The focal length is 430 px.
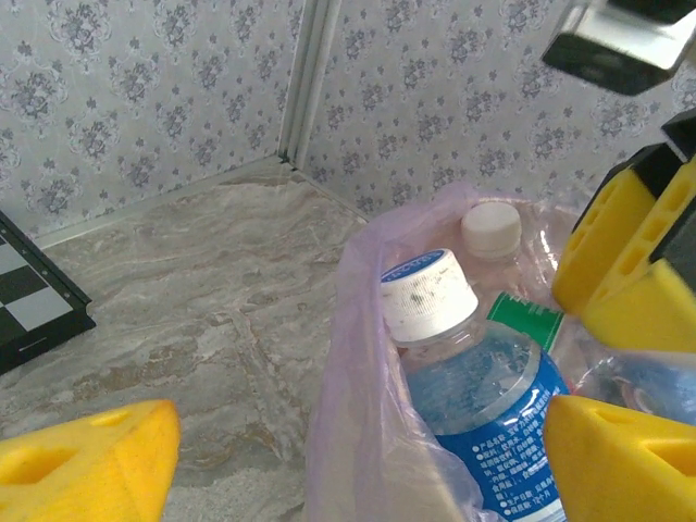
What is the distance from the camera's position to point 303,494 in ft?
1.266

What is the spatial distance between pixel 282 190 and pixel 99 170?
0.275 m

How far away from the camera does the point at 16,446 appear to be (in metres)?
0.070

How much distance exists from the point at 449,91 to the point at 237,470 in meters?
0.576

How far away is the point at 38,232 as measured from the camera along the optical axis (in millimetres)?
531

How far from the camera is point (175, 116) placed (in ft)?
1.981

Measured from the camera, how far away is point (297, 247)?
63.5 cm

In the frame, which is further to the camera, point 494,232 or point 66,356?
point 66,356

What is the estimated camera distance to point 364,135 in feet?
2.505

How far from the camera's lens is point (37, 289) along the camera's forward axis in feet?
1.364

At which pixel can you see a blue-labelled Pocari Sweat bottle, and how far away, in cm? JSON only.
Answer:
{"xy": [489, 393], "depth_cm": 12.8}

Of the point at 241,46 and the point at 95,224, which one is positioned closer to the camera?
the point at 95,224

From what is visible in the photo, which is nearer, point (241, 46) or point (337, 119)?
point (241, 46)

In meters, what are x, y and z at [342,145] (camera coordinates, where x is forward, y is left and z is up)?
(0.800, 0.021, 0.218)

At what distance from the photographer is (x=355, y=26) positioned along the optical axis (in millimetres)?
684

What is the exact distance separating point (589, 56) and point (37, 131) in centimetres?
54.1

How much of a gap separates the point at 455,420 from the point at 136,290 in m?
0.467

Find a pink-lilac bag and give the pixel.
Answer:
[359,371]

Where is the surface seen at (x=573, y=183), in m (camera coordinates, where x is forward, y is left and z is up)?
(0.600, -0.312, 0.111)
